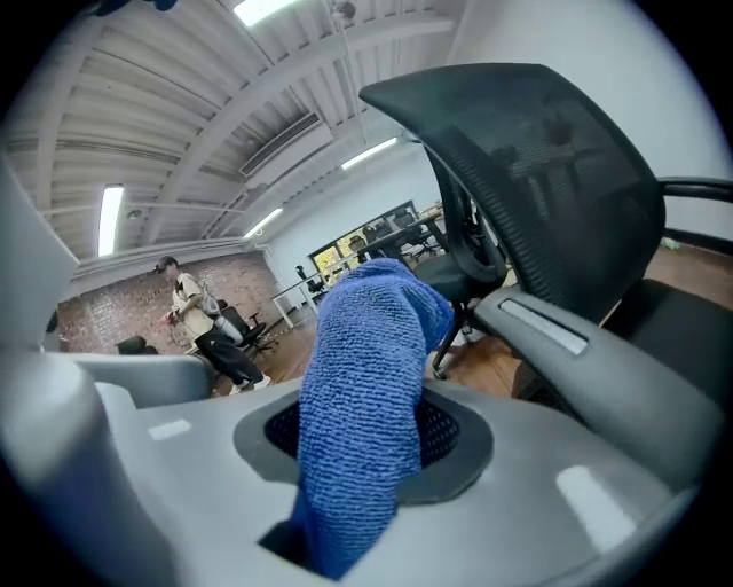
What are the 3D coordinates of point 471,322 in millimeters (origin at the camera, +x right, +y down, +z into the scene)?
(545, 168, 774)

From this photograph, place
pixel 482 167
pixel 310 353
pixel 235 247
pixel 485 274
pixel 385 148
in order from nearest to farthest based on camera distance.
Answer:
pixel 482 167
pixel 485 274
pixel 310 353
pixel 385 148
pixel 235 247

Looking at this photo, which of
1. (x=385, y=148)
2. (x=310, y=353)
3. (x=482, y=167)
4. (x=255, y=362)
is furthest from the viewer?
(x=385, y=148)

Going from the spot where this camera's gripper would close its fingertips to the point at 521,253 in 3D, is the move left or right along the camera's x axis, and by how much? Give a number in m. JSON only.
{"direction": "right", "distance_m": 0.122}

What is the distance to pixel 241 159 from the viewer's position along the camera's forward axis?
2.016m

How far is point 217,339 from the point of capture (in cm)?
137.7

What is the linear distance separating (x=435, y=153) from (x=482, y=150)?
0.148ft

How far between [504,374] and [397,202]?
4655mm

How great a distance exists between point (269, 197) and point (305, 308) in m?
3.025

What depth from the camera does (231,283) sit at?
12.166 feet

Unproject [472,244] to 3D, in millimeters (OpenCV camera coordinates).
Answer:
(431, -175, 600)

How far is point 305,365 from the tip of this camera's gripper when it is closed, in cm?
176.0

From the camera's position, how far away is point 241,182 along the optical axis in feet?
8.267

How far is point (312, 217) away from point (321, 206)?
0.401m

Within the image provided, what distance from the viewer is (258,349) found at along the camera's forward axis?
251.1 centimetres

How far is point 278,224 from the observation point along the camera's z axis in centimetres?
430.0

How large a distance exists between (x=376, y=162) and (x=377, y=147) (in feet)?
2.943

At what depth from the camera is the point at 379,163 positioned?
3.638m

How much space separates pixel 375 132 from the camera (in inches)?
118.22

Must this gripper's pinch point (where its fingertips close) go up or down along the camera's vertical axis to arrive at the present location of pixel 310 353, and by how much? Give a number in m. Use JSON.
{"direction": "down", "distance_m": 0.667}

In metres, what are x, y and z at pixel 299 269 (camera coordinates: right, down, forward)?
(-1.630, -0.500, 4.316)

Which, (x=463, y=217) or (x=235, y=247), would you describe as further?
(x=235, y=247)

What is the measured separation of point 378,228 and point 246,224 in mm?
3521

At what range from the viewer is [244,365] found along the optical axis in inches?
58.23

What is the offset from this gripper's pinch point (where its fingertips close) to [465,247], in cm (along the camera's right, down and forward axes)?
(37.6, -20.4, 44.9)

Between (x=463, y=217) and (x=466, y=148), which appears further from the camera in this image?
(x=463, y=217)

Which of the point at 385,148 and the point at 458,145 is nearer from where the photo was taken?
the point at 458,145
